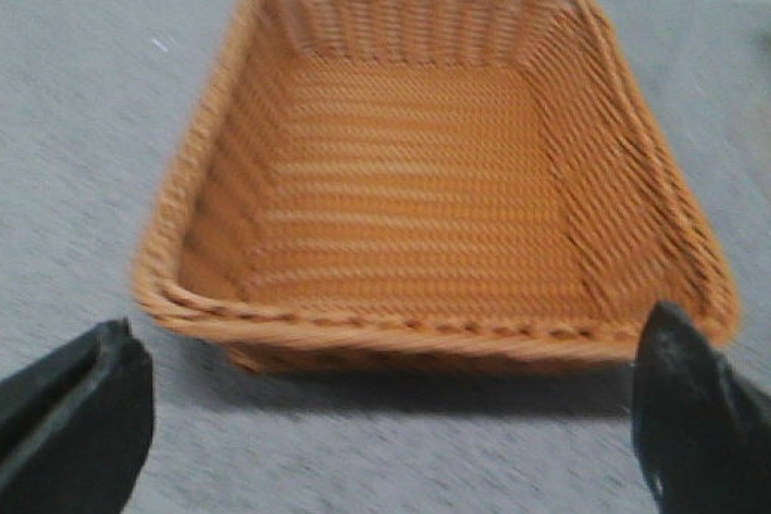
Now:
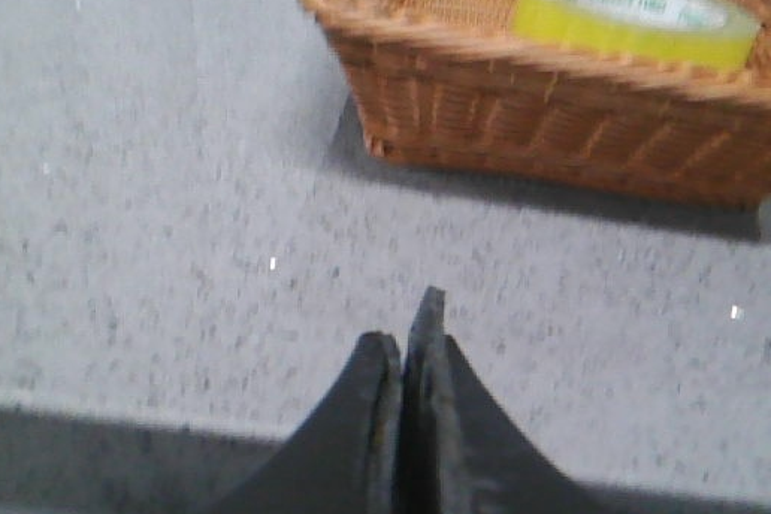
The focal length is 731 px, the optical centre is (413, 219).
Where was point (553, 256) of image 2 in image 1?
[398, 487]
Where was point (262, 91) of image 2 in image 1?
[128, 275]
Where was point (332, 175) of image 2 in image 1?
[190, 406]
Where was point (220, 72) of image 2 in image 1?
[85, 250]
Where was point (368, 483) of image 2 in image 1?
on the gripper
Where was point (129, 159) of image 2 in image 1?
out of view
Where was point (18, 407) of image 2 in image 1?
out of view
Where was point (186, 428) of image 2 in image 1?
out of view
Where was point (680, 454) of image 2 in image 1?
out of view
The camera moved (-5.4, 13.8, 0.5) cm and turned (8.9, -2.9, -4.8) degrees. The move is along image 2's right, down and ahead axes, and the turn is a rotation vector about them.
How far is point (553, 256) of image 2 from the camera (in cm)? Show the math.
Same point in image 1: (398, 487)
Lens distortion: small
Without the rotation = (398, 487) rotated by (-8.9, 2.9, 4.8) degrees = (406, 624)
Parallax in y = 624 − 256 = 368 px
Pixels from centre = 624 − 219 = 405 px
Depth = (focal length × move down − pixels from centre × move ahead) ÷ parallax = (731 × 13.8 − 405 × 0.5) ÷ 368 = (10087.8 − 202.5) ÷ 368 = 9885.3 ÷ 368 = 26.9 cm
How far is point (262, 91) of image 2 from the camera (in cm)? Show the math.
Same point in image 1: (128, 275)
Lens distortion: small
Without the rotation = (128, 275) rotated by (-8.9, 2.9, 4.8) degrees = (156, 366)
Parallax in y = 366 − 91 = 275 px
Pixels from centre = 366 − 219 = 147 px
Depth = (focal length × move down − pixels from centre × move ahead) ÷ parallax = (731 × 13.8 − 147 × 0.5) ÷ 275 = (10087.8 − 73.5) ÷ 275 = 10014.3 ÷ 275 = 36.4 cm
